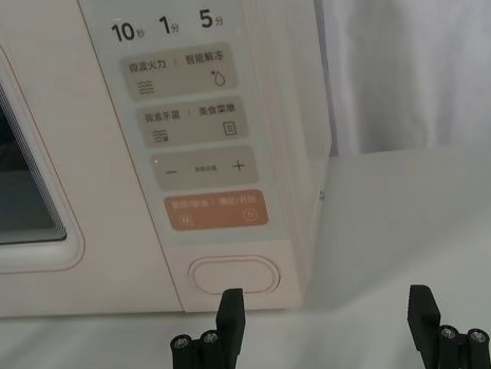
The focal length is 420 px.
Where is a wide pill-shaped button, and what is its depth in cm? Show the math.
Location: (233, 277)
Edge pixels: (189, 274), (279, 274)
Apparent size = 279 − 189 = 90 px
Physical size ≈ 5.6 cm
Depth = focal length × physical size ÷ apparent size = 420 × 5.6 ÷ 90 = 26.1 cm
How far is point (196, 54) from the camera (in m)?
0.199
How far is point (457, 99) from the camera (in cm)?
53.3
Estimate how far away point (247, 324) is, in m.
0.270
